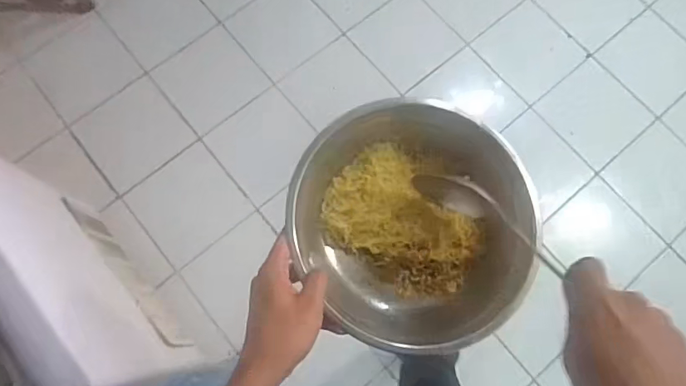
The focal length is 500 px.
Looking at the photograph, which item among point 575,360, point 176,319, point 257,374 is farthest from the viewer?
point 176,319

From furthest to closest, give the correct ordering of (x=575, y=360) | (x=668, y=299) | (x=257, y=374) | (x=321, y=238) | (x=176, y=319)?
(x=668, y=299), (x=176, y=319), (x=321, y=238), (x=257, y=374), (x=575, y=360)

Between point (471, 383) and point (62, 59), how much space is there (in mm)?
1521

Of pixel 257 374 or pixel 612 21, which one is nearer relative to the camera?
pixel 257 374

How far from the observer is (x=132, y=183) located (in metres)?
1.512

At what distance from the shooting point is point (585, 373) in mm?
343

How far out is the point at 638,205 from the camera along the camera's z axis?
5.032 feet

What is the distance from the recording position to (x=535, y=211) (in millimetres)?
511

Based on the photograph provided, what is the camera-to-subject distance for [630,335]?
32.4 cm

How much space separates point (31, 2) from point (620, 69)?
1934 mm

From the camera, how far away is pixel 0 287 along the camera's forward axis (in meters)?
0.656

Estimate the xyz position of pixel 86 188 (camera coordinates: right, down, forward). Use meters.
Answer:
(-0.769, -0.014, 1.496)

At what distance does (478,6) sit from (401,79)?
354 mm

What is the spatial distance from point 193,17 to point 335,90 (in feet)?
1.761

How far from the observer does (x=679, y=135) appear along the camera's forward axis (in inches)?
63.32

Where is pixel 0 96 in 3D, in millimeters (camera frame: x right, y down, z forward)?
(-1064, -301, 1549)

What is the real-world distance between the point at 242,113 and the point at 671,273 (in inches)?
54.60

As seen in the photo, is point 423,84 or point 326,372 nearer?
point 326,372

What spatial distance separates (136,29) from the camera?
162.7 centimetres

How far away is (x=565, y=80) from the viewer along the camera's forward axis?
1.637 meters

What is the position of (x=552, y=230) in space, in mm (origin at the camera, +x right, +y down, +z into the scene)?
(708, 128, 1684)

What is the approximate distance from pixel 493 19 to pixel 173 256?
1.269 metres

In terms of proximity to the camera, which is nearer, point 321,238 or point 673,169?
point 321,238
